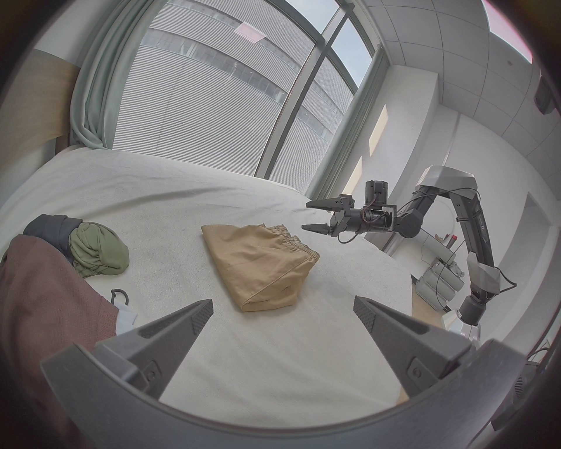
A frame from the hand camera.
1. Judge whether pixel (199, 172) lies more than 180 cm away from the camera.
No.
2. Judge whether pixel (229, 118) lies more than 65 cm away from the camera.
Yes.
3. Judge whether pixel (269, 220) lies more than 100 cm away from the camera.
No.
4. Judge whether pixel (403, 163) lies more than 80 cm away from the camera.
Yes.
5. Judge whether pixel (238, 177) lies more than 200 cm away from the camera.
No.
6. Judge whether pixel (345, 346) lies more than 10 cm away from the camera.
Yes.
